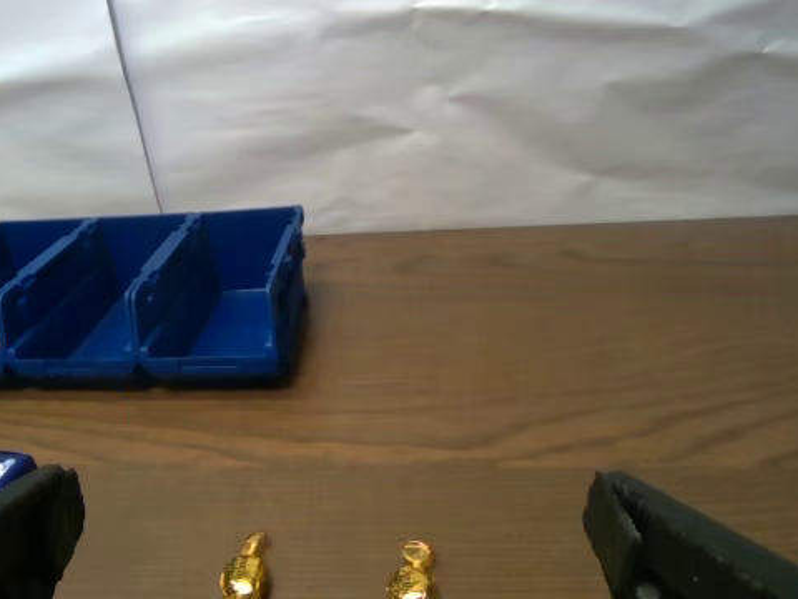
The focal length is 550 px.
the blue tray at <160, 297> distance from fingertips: 0.33 meters
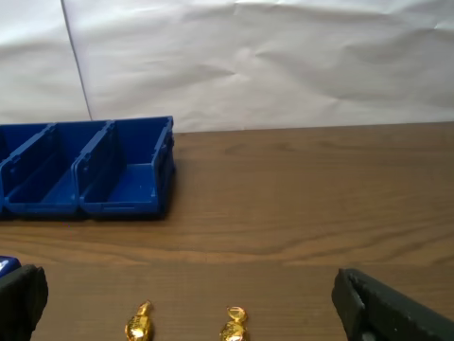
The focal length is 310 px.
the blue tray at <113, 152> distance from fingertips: 0.39 meters
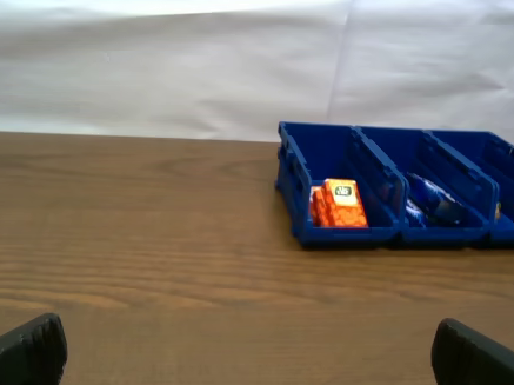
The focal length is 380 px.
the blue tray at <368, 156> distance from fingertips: 0.37 meters
